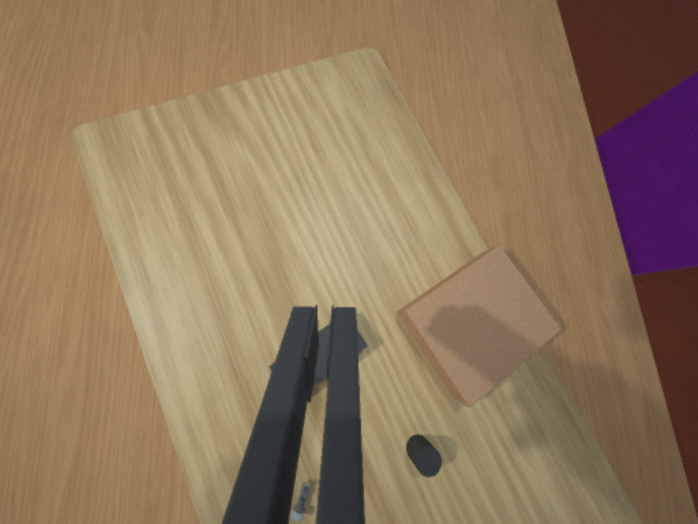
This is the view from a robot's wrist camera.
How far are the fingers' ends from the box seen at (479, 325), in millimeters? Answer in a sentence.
The box seen at (479, 325) is located 172 mm from the end effector's fingertips.

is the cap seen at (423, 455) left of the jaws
no

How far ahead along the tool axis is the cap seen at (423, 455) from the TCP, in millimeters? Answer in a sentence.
The approach-axis offset between the TCP and the cap seen at (423, 455) is 31 mm.

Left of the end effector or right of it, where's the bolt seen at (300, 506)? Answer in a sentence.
Compared with the jaws, the bolt seen at (300, 506) is off to the left.

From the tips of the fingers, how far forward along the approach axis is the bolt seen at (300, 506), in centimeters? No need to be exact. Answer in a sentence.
The approach-axis offset between the TCP and the bolt seen at (300, 506) is 1 cm.

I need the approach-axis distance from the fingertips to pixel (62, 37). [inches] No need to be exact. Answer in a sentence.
Counting only the direction the gripper points, pixel (62, 37) is ahead of the jaw tips by 10 in.

